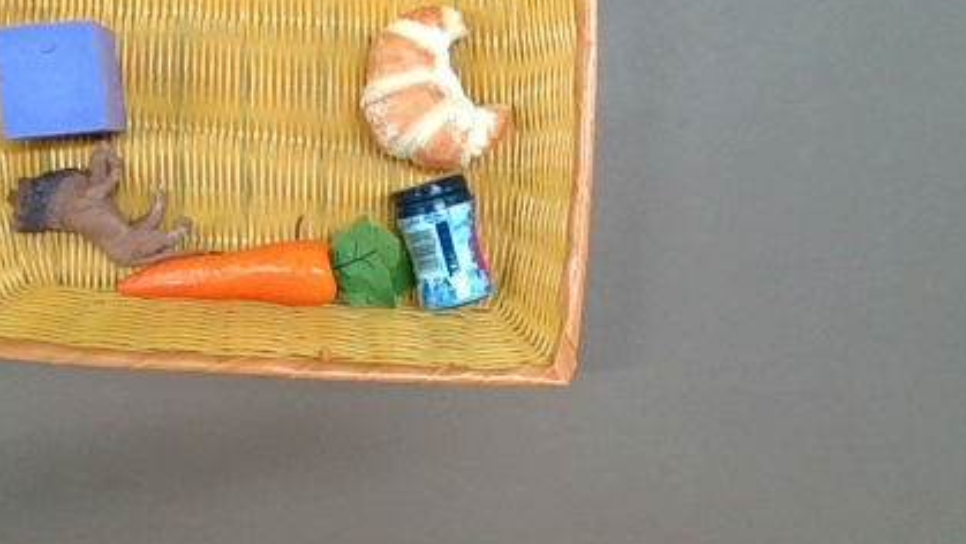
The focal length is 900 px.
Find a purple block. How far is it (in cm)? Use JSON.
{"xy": [56, 74], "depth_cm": 50.5}
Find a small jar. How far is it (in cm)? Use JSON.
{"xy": [436, 213], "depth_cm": 54.3}
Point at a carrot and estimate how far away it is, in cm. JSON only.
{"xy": [287, 273], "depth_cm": 55.8}
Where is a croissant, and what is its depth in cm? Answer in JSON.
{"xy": [420, 111], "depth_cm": 53.1}
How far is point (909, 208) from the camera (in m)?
0.59
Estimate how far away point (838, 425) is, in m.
0.62
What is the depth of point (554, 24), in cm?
53.2
